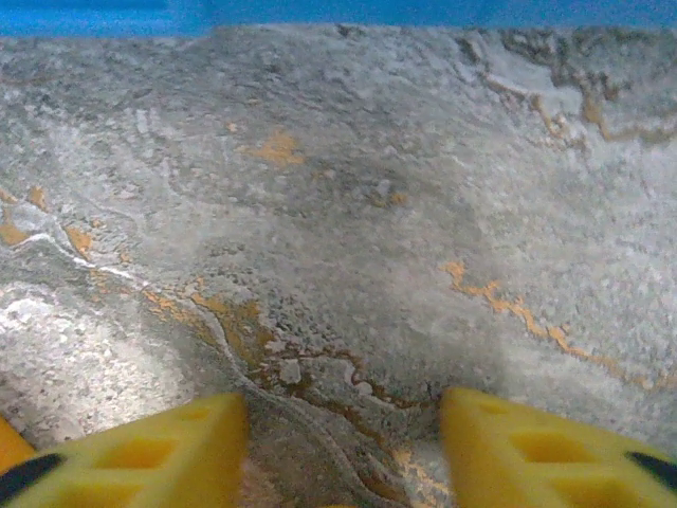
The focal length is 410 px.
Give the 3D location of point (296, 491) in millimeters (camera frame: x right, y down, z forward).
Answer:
(-10, 56, 97)

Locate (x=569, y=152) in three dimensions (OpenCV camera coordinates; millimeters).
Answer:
(50, -22, 89)

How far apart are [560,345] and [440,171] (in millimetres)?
48

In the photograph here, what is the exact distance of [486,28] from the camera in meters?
0.086

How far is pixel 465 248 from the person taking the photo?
9.1 cm

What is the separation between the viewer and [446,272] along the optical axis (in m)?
0.092

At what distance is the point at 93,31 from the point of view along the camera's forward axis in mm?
85

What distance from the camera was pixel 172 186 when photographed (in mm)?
89

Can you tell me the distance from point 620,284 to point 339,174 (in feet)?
0.223

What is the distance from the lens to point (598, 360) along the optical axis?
94 millimetres

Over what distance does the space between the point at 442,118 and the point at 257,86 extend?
0.040 m

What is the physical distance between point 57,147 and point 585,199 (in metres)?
0.116

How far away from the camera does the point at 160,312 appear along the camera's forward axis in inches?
3.63

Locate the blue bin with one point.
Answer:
(95, 13)

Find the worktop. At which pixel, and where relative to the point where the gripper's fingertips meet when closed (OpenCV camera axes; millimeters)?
[349,191], offset (1, -49, -4)

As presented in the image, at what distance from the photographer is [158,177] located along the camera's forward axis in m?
0.089
